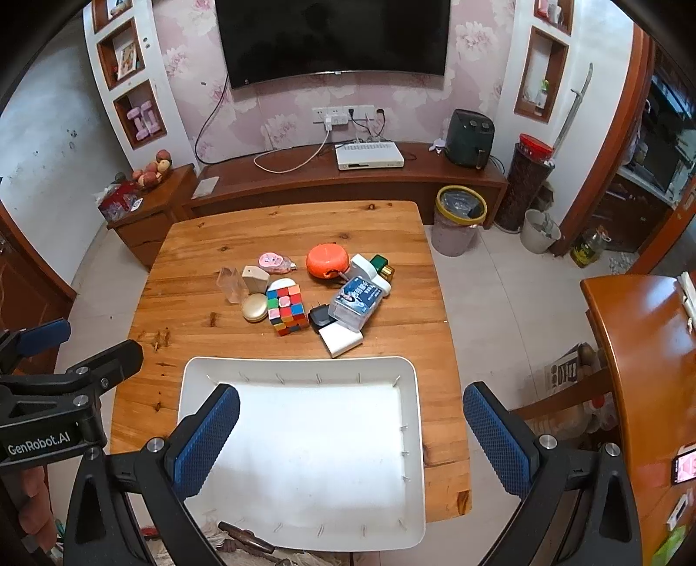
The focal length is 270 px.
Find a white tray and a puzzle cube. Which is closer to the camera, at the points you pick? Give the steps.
White tray: at (320, 463), depth ≈ 33.0 cm
Puzzle cube: at (286, 311), depth ≈ 39.5 cm
Comparison: 33.0 < 39.5
Closer: white tray
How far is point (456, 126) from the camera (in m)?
1.06
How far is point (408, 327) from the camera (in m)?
0.44
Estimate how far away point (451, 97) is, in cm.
106.2
